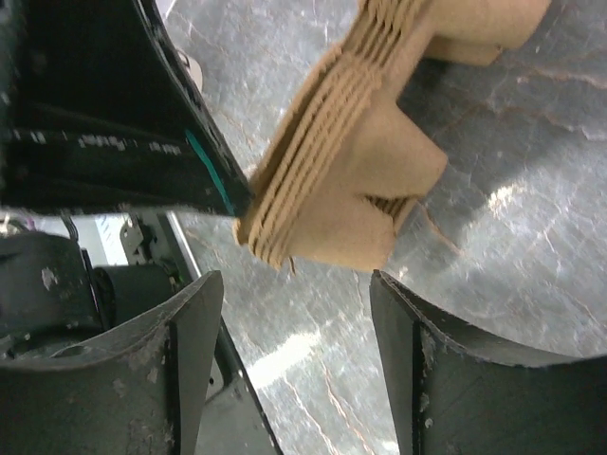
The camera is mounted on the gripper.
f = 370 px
i need the depth for the surface at <558, 74>
[millimetres]

169 mm.

Which is the far one, the surface at <365, 354> or the surface at <325, 251>?

The surface at <365, 354>.

How far is the surface at <544, 285> beyond the surface at <162, 78> as seen from the camera in millimetres?

69 mm.

What's the depth to the surface at <333, 247> in millimetres?

158 mm.

Distance from the surface at <325, 251> to the surface at <365, 354> in millimetres?

96 mm.

Tell me how far into the scene the surface at <278, 121> sits, measured from the camera. [millimetres]

274 mm.

Please give distance of the surface at <162, 78> from the surface at <333, 247>. [millimetres]

92 mm.

